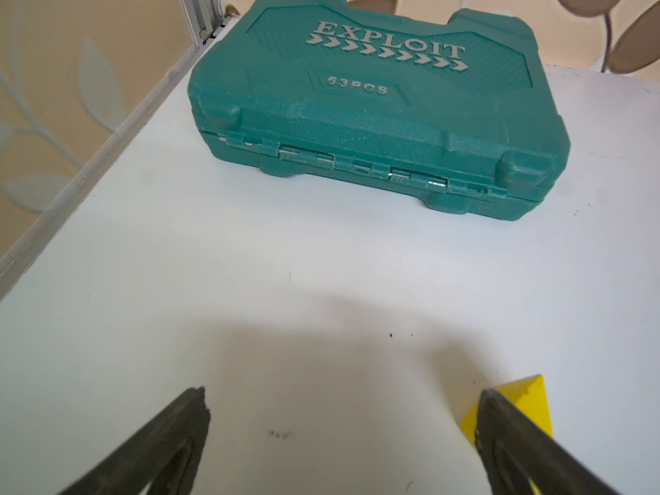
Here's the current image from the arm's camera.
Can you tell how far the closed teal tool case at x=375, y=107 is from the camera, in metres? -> 0.167 m
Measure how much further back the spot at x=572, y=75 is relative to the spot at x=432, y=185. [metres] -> 0.132 m
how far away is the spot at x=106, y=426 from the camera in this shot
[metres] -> 0.131 m
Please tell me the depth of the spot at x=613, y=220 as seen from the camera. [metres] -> 0.196 m
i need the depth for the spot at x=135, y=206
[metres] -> 0.198 m
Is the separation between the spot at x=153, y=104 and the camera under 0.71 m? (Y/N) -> Y
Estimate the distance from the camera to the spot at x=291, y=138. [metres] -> 0.178 m
